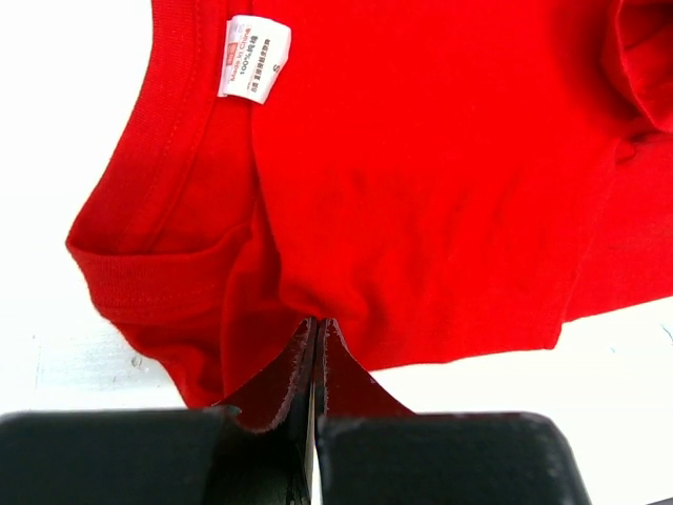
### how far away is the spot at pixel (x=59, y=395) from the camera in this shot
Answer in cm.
15.3 centimeters

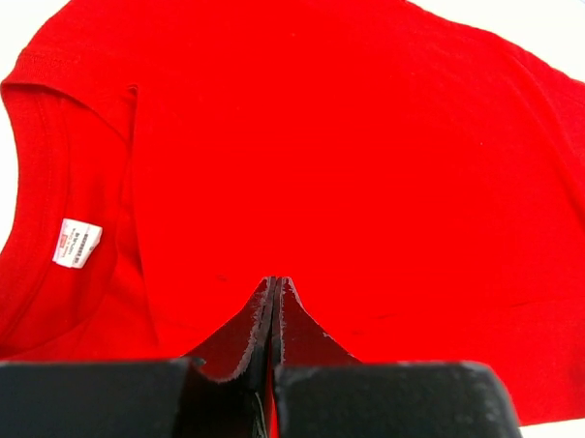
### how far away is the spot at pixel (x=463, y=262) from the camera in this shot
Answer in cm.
32.5 centimeters

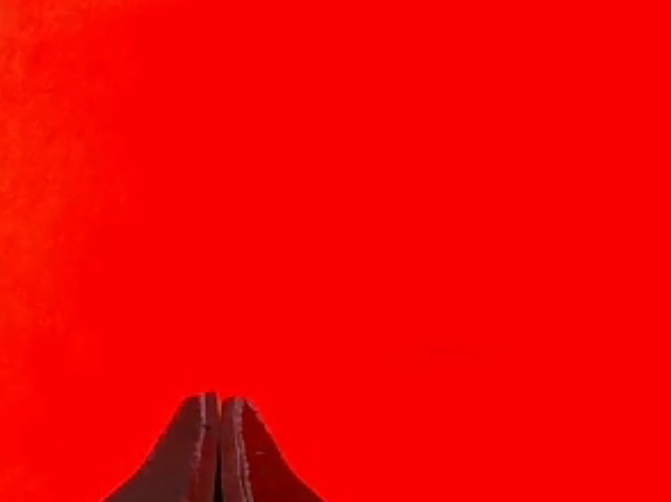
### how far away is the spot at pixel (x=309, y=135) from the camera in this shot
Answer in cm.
17.3 centimeters

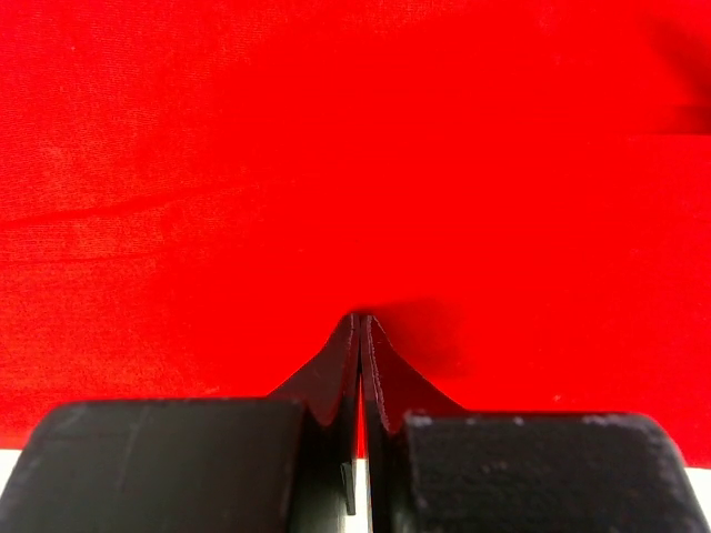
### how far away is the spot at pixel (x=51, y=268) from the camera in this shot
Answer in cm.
15.5 centimeters

